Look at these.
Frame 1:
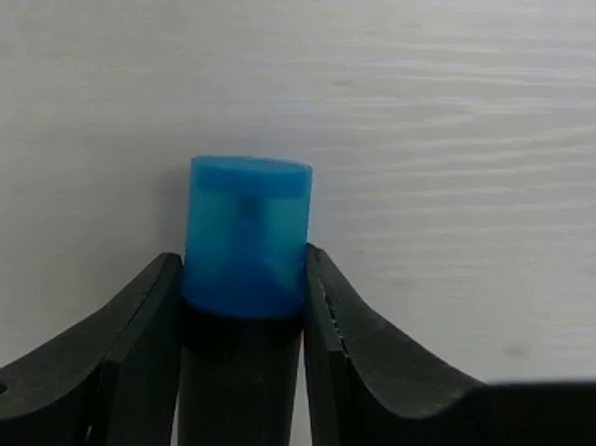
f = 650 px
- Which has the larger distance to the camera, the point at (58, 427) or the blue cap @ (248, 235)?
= blue cap @ (248, 235)
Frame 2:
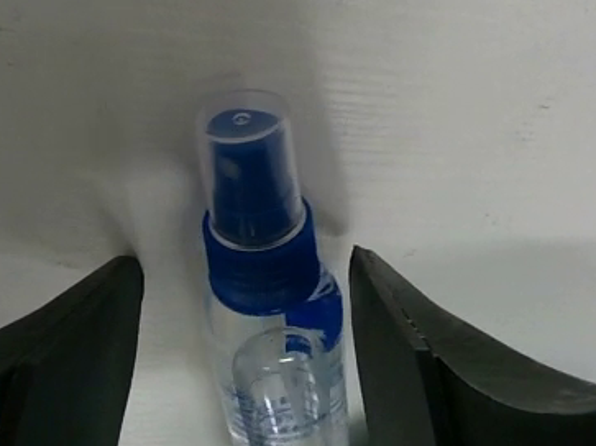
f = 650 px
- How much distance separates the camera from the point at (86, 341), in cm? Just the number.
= 10.1
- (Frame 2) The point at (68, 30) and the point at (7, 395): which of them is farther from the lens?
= point at (68, 30)
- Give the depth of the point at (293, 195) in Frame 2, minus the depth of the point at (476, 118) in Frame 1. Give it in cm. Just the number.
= -2.2
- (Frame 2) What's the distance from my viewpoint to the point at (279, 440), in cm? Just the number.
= 16.6
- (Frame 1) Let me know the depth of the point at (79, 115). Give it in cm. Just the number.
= 15.4
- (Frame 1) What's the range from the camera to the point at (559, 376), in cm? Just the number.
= 17.3
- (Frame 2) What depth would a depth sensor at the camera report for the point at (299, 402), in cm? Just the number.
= 15.7
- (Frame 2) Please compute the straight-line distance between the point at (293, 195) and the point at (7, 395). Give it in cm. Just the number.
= 7.3
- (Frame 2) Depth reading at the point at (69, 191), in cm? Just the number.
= 13.3
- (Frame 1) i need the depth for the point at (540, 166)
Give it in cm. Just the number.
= 15.8
